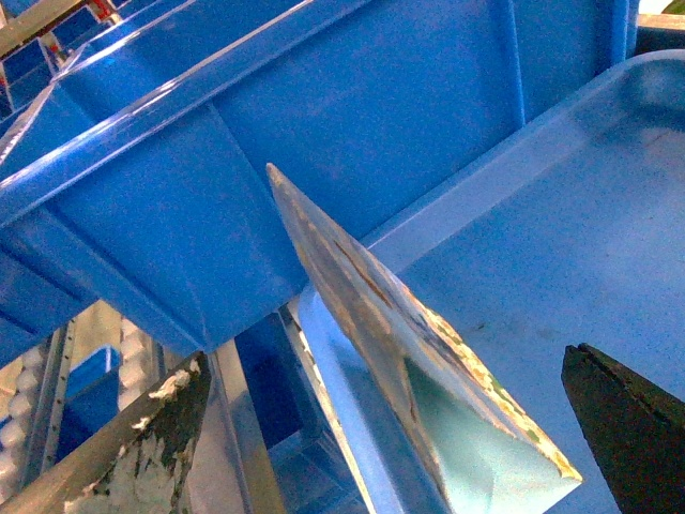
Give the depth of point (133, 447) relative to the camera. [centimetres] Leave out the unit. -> 7.0
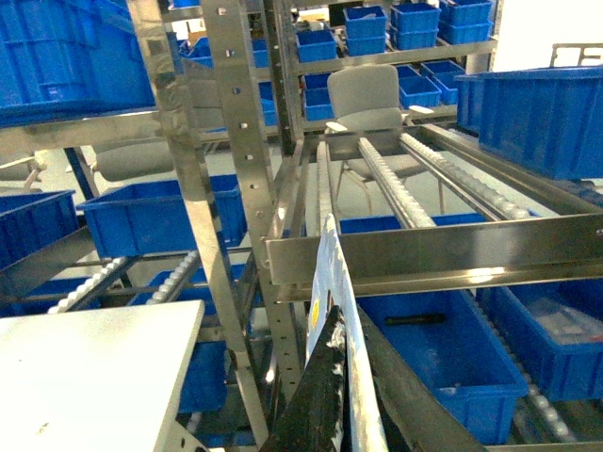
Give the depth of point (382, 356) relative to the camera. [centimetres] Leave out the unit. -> 7.6
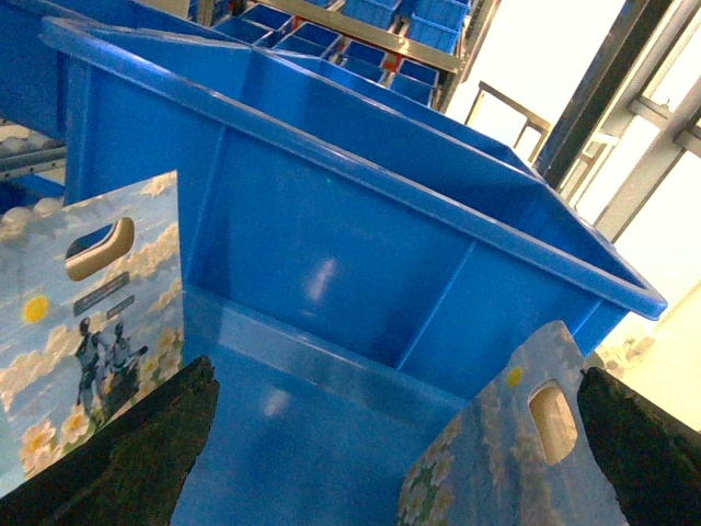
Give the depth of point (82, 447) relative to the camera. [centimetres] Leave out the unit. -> 7.0
